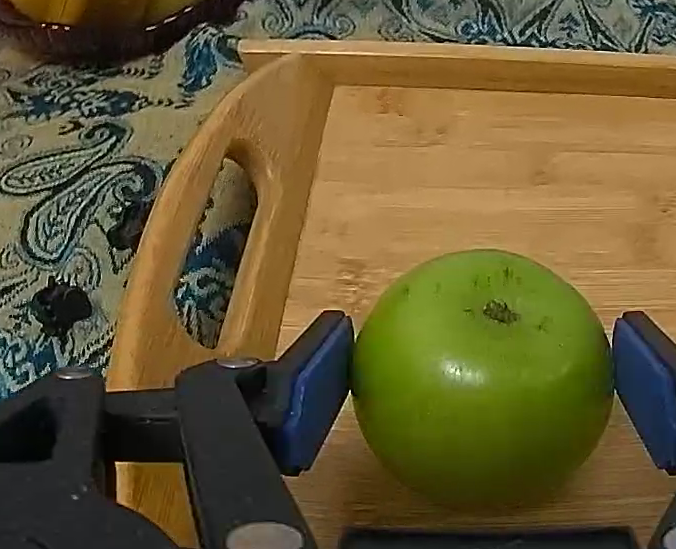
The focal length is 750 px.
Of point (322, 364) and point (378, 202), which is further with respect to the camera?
point (378, 202)

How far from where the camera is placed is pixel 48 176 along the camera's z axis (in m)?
0.31

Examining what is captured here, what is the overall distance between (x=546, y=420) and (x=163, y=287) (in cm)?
10.9

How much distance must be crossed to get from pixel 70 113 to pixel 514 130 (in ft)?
0.71

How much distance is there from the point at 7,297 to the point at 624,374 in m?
0.22

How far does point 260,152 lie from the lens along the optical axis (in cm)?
26.2

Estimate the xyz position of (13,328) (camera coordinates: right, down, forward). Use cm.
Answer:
(-11.5, 2.3, 24.7)

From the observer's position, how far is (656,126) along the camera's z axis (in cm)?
29.3

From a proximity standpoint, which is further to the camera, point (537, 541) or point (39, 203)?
point (39, 203)

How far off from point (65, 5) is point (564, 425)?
0.34m

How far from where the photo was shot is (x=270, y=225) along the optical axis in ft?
0.82

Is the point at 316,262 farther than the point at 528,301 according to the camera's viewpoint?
Yes

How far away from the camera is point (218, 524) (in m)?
0.07

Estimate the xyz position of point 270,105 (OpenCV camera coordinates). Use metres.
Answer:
(-0.027, -0.063, 0.279)

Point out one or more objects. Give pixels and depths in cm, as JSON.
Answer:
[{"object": "green apple", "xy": [482, 377], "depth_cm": 13.6}, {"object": "wooden tray", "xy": [653, 206], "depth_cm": 25.6}]

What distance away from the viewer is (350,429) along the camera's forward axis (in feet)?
0.65

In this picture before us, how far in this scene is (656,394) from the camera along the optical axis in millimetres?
110

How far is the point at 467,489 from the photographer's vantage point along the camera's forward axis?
0.14m
